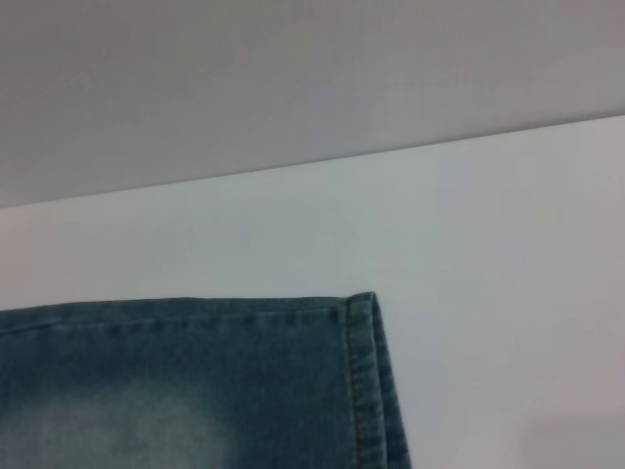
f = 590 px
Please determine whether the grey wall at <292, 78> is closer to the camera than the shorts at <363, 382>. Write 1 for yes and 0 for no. 0
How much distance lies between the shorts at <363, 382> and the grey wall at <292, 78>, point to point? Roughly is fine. Close to 22 centimeters.
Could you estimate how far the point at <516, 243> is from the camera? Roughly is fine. It's about 40 centimeters away.
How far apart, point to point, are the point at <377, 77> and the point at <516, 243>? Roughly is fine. About 15 centimeters apart.
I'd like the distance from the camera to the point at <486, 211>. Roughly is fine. Maybe 42 centimeters.
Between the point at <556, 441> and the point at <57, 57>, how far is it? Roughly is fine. Around 39 centimeters.
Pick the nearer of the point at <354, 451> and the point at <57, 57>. The point at <354, 451>, I think.
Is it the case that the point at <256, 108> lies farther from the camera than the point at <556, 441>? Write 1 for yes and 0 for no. 1
